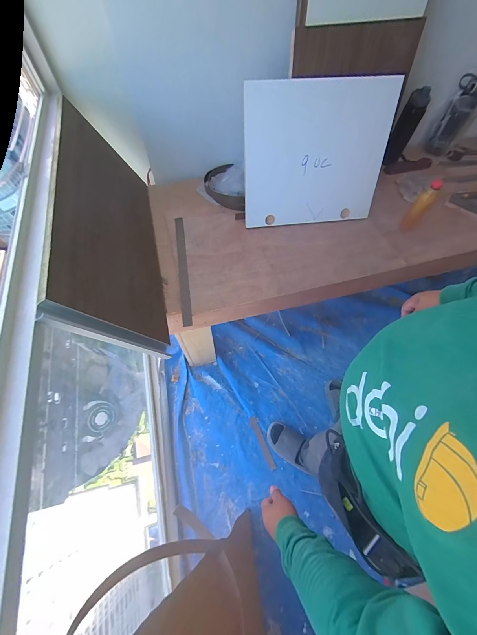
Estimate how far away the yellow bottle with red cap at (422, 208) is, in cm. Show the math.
Edges: (441, 179), (402, 230)
Real span ≈ 21.5 cm
Apparent span = √((441 - 402)² + (230 - 179)²) = 64 px
Focal length ≈ 260 px
Distance = focal length × real span / apparent span = 260 × 21.5 / 64 = 87.3 cm
